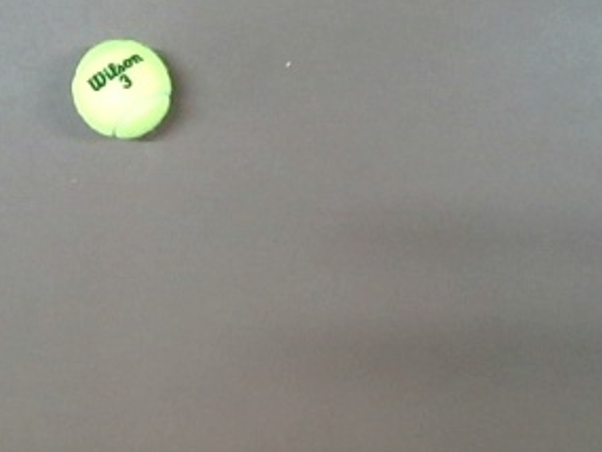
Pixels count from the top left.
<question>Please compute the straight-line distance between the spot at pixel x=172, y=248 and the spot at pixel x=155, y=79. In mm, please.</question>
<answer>136 mm</answer>
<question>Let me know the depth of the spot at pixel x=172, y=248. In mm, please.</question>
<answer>630 mm</answer>
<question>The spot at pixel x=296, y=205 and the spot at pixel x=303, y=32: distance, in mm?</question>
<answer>130 mm</answer>
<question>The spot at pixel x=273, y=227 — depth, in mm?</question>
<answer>636 mm</answer>
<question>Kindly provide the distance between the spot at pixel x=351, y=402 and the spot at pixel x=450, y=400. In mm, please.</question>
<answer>81 mm</answer>
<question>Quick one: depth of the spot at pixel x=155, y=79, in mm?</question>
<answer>561 mm</answer>
